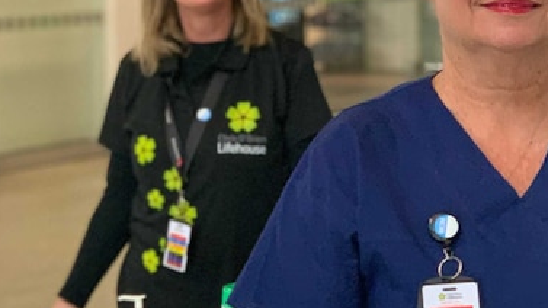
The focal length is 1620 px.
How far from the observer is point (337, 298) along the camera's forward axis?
1.86 metres

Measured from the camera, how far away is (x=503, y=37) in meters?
1.84

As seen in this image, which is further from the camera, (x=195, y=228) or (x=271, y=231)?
(x=195, y=228)

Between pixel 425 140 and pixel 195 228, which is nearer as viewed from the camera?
pixel 425 140

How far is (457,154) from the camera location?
1.89 meters

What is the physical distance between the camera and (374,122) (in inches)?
75.0

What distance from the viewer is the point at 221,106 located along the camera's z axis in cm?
335

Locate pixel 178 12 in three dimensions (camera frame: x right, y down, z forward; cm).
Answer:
(-21, -31, 349)

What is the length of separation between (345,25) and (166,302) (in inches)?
490

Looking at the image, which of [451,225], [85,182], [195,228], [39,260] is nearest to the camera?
[451,225]

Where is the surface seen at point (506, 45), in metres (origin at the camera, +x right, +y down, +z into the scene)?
(0.26, -0.12, 1.85)

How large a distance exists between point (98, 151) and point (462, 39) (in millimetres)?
10260

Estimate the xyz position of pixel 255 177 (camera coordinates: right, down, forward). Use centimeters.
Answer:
(-4, 5, 334)

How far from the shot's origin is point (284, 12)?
47.9 ft

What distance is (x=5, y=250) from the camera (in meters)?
8.14

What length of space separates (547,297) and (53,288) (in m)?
5.60

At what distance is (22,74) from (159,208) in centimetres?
805

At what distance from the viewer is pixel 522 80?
191 centimetres

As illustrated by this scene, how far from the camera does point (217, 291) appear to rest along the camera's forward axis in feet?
11.0

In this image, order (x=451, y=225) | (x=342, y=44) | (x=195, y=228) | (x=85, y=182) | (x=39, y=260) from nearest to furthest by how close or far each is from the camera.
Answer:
(x=451, y=225), (x=195, y=228), (x=39, y=260), (x=85, y=182), (x=342, y=44)

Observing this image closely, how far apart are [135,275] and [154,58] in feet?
1.50

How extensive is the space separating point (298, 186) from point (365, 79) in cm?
1441

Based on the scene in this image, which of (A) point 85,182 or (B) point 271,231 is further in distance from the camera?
(A) point 85,182
